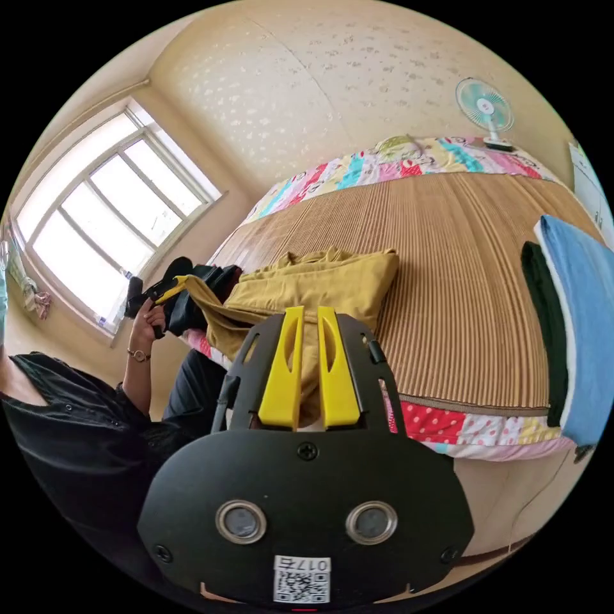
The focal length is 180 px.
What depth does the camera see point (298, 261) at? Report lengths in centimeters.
Approximately 56 centimeters.
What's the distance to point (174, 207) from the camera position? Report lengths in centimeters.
Approximately 139 centimeters.
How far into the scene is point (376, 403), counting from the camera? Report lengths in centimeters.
About 6 centimeters from the camera.
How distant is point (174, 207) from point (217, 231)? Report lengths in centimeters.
About 58 centimeters.
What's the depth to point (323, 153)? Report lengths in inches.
48 inches.
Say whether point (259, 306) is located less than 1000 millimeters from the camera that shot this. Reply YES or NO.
YES
